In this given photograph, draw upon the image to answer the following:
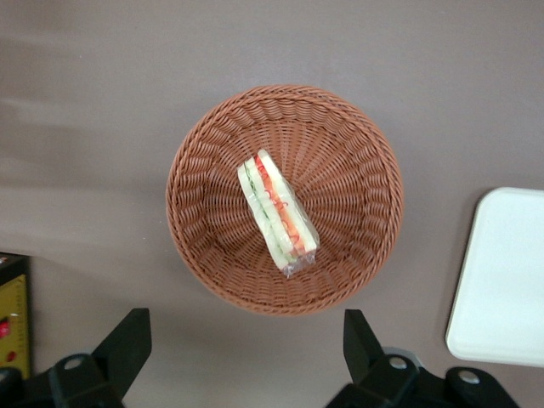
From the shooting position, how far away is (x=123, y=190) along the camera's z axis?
1.527 feet

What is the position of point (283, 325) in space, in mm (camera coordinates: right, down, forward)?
(14, 182, 509)

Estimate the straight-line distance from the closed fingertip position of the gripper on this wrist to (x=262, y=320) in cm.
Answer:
36.4

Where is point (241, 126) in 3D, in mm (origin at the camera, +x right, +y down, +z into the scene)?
(-42, -105, 422)

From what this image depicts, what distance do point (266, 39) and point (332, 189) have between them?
21.0cm

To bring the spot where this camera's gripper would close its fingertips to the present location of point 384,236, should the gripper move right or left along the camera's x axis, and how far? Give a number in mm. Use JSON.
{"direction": "right", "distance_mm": 150}

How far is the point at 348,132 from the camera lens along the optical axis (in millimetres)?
405

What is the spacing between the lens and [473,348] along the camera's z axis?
1.664 ft

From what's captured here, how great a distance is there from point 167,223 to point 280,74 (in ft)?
0.85

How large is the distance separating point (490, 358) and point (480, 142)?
0.33 metres

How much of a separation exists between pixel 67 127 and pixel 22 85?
0.08 metres

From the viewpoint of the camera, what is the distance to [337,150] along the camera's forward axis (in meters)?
0.43

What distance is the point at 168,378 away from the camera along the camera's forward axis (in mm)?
535

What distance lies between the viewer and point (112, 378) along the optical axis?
0.377ft

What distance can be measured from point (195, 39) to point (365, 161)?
0.27 m

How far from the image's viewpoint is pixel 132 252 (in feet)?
1.59

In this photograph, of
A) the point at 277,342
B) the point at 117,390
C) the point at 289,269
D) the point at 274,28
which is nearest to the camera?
the point at 117,390

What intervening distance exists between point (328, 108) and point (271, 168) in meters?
0.10

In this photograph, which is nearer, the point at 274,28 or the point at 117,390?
the point at 117,390

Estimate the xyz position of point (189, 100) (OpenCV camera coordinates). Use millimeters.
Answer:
(-112, -143, 436)

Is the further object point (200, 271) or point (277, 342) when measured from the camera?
point (277, 342)

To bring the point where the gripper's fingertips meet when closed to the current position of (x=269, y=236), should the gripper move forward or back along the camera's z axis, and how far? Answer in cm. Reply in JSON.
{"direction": "forward", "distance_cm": 19.5}

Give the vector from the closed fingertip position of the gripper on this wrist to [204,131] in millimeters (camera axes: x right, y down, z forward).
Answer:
(-70, -143, 224)

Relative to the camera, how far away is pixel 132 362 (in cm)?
13.0

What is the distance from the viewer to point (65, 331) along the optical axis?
1.701ft

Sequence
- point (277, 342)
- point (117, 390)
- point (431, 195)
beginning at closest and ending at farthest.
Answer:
point (117, 390)
point (431, 195)
point (277, 342)

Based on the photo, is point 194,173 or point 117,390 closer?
point 117,390
